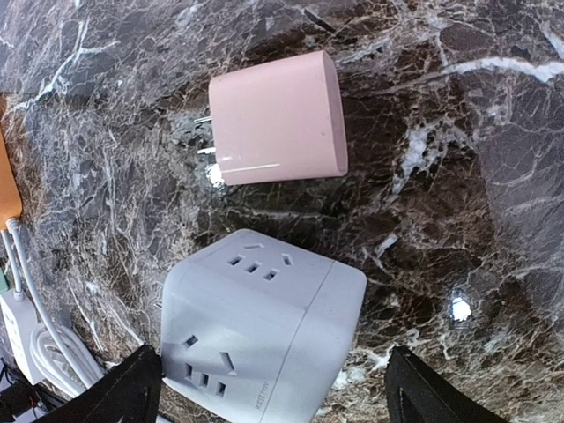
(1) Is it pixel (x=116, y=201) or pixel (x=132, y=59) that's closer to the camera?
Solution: Pixel (x=132, y=59).
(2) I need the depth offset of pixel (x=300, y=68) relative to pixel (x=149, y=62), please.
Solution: Just about -5.1 centimetres.
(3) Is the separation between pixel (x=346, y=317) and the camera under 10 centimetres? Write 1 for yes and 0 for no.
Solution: 1
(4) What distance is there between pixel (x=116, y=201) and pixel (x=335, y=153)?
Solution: approx 13.7 centimetres
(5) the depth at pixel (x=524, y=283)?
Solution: Depth: 9.4 centimetres.
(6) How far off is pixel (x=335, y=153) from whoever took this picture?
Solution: Somewhere near 8.9 centimetres.
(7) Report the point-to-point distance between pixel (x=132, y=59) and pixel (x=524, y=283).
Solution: They're about 22.2 centimetres apart.
